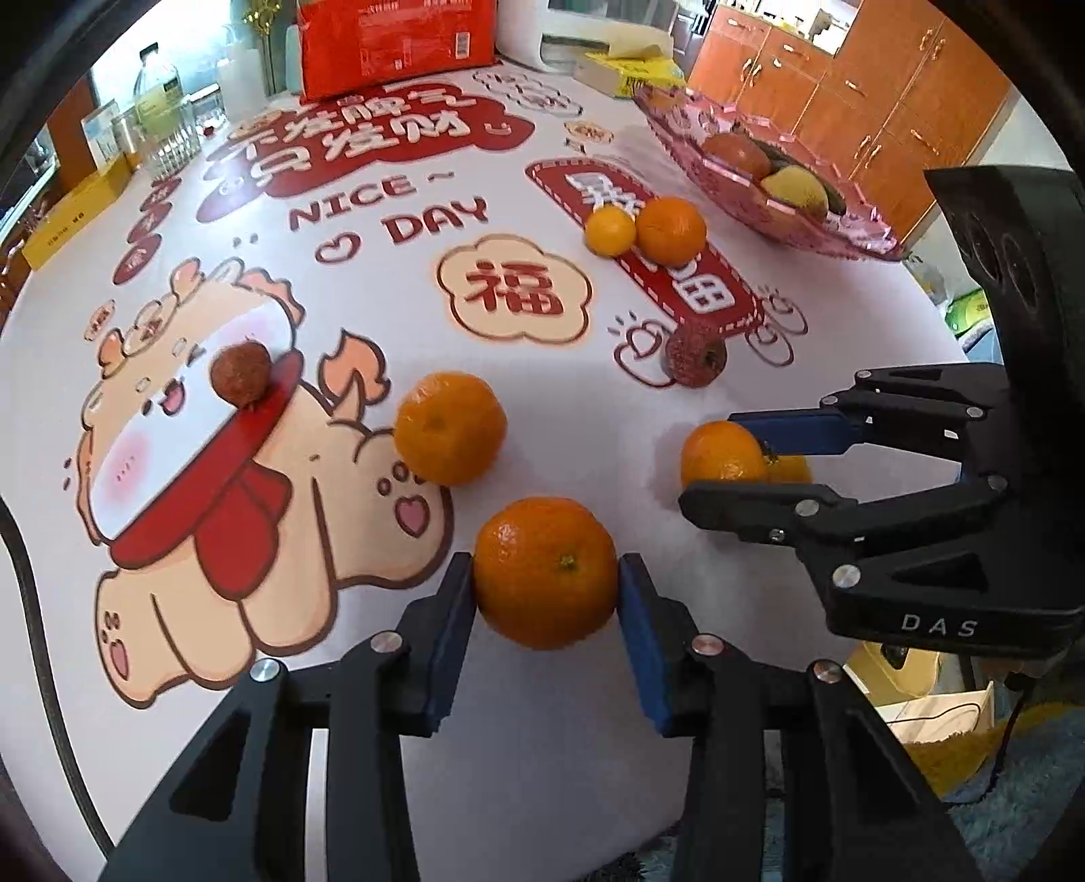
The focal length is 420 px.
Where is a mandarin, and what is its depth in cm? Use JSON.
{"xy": [546, 570], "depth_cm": 10.4}
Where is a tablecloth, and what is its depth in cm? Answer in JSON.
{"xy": [522, 291], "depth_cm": 20.9}
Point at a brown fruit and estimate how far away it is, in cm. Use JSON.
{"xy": [241, 372], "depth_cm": 14.0}
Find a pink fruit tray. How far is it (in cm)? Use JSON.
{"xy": [814, 234], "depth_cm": 20.4}
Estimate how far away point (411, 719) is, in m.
0.063
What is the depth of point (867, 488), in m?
0.199
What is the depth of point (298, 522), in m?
0.145
